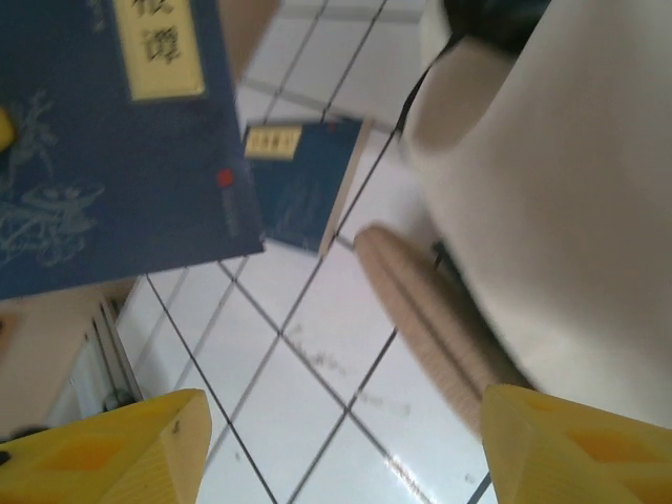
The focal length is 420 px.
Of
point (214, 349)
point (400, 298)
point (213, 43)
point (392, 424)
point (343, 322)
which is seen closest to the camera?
point (213, 43)

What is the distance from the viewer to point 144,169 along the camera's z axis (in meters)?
0.181

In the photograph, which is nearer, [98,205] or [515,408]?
[515,408]

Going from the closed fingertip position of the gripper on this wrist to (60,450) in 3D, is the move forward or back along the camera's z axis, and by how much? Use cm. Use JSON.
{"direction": "back", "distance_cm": 2.6}

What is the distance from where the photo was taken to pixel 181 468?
0.079 meters

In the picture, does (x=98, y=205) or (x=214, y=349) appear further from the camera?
(x=214, y=349)

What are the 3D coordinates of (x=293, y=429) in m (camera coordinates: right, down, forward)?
(-0.034, 0.139, 0.330)

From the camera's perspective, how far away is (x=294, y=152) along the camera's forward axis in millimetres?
412

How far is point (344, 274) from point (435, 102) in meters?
0.181

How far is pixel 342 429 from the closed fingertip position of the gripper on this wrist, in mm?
226

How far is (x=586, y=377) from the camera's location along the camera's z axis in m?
0.161

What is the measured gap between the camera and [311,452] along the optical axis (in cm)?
31.3

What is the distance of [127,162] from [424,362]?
16.7cm

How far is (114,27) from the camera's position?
0.596 feet

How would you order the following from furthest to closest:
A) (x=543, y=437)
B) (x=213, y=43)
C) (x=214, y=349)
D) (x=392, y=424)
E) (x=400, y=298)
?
(x=214, y=349), (x=392, y=424), (x=400, y=298), (x=213, y=43), (x=543, y=437)

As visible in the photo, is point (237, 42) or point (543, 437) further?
point (237, 42)

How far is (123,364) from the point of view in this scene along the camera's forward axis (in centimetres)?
55.7

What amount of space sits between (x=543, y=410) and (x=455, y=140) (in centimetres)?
11.8

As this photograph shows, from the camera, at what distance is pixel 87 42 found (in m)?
0.179

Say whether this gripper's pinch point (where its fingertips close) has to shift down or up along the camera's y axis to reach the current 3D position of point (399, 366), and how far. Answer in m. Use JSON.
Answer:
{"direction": "down", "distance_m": 0.041}

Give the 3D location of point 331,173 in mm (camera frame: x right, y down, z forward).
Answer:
(-4, -74, 370)

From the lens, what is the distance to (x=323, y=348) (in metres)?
0.332

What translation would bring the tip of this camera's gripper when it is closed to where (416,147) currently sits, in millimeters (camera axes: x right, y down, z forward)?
(31, -80, 79)

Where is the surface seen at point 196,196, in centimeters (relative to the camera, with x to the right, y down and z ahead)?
(-6.2, -2.7, 18.6)

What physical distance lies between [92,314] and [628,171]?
717 mm

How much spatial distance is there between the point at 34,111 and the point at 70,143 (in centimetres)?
1.9

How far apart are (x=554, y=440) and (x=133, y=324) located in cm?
60.2
